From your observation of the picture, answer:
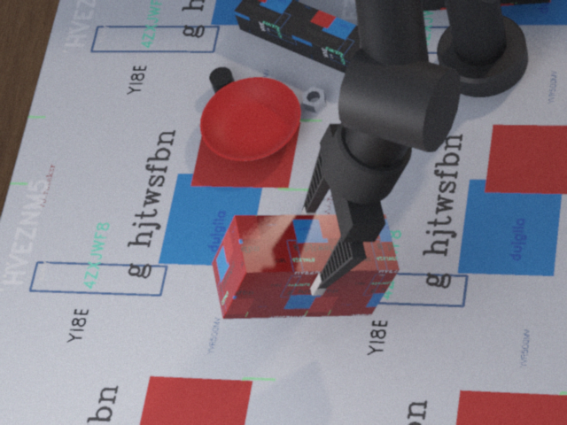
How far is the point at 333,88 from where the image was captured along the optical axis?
7.928 ft

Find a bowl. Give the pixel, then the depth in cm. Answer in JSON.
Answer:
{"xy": [250, 119], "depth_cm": 241.1}

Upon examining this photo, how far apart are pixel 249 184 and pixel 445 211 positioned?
236 millimetres

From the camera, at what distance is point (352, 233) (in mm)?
1946

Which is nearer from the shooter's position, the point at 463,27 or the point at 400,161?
the point at 400,161

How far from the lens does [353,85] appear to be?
1842mm

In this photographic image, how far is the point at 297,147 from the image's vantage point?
238.0 cm

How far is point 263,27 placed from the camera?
8.050 ft

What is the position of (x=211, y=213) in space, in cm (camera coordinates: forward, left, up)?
(235.2, 8.4, -0.2)

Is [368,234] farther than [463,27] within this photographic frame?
No

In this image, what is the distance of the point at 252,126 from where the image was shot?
2.40 meters

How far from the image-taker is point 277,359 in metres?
2.23

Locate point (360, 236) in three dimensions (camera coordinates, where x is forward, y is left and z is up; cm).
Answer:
(195.5, -7.4, -2.3)

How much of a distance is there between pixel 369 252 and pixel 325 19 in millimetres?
441

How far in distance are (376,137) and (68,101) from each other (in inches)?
28.05

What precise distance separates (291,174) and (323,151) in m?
0.36

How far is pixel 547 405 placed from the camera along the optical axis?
2130 mm

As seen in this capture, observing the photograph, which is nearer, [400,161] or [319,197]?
[400,161]

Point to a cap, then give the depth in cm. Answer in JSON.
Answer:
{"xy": [221, 78], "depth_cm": 242.8}
